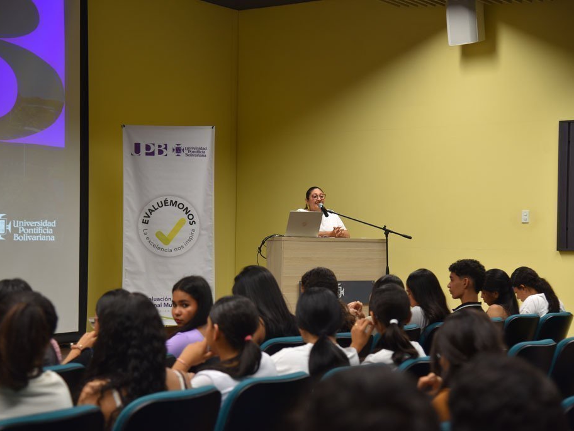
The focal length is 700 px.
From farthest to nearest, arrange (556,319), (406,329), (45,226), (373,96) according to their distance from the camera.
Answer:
(373,96), (45,226), (556,319), (406,329)

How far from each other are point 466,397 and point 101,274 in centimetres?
664

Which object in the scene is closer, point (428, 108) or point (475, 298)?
point (475, 298)

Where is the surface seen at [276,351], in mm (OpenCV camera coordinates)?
(-47, 612, 3139)

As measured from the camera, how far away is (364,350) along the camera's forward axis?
3.47 metres

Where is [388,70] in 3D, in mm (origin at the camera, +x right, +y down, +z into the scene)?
(1110, -1594, 7679)

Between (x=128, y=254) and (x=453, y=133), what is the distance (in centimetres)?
352

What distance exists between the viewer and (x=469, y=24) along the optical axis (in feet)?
22.4

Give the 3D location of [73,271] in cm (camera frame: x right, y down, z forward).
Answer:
(-200, 52, 656)

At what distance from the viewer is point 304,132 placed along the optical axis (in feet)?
26.9

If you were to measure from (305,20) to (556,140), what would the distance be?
321 centimetres

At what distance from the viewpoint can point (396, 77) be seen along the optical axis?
7624 millimetres

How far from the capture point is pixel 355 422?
832mm

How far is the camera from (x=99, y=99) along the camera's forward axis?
7.29m

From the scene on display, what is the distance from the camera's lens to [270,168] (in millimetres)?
8374

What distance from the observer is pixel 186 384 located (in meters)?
2.28

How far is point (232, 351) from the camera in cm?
243

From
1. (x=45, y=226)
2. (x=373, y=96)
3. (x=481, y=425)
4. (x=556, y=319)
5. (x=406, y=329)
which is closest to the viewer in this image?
(x=481, y=425)

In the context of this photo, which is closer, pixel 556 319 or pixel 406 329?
pixel 406 329

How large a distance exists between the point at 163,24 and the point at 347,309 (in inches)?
200

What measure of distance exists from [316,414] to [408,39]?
7.13 meters

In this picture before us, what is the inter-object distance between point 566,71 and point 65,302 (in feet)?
17.1

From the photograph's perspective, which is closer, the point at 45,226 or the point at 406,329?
the point at 406,329
